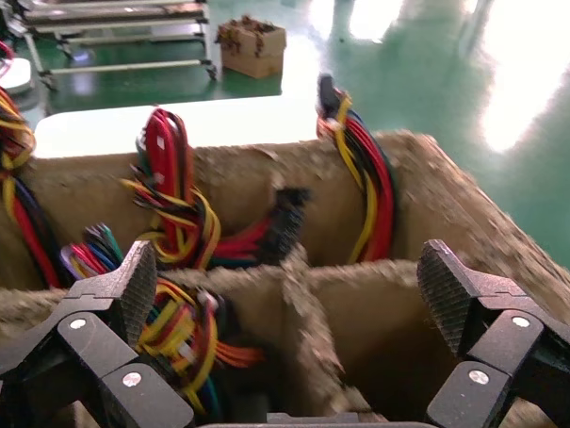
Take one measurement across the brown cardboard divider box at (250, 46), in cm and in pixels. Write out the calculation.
True size ≈ 47.0 cm
Opposite edges: (218, 36), (283, 57)
Size in the image = sqrt((283 - 218)^2 + (57 - 36)^2) = 68 px
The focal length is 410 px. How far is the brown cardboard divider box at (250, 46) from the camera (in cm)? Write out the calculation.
Distance from the camera = focal length * true size / size in the image = 410 * 47.0 / 68 = 283.4 cm
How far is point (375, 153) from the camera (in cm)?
24.7
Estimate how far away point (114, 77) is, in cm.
279.2
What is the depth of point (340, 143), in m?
0.246
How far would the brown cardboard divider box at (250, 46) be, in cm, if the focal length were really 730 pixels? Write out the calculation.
Distance from the camera = focal length * true size / size in the image = 730 * 47.0 / 68 = 504.6 cm
